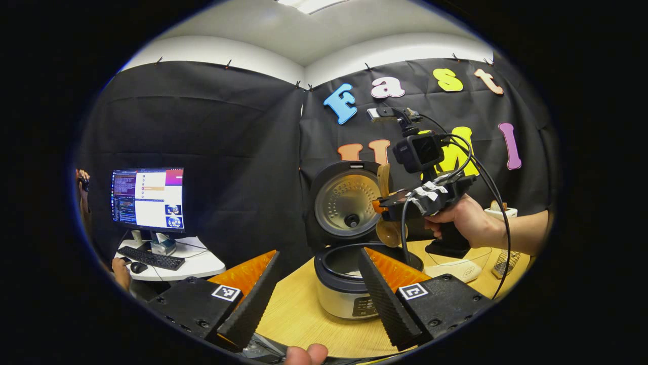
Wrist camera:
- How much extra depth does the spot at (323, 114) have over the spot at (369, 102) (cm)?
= 19
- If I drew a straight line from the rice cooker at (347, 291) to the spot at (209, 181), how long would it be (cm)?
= 82
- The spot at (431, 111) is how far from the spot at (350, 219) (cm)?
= 77
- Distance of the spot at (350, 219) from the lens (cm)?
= 40
